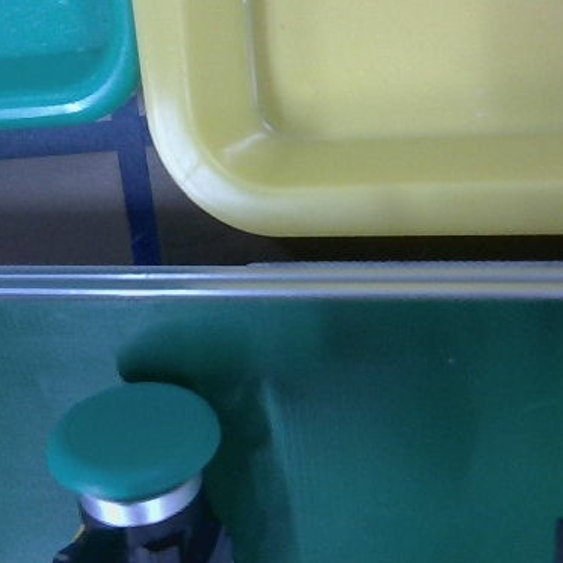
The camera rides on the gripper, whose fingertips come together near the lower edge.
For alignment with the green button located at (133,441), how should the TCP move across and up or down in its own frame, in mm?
Left 47 mm, then up 21 mm
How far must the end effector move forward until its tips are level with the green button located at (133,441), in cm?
~0.5 cm
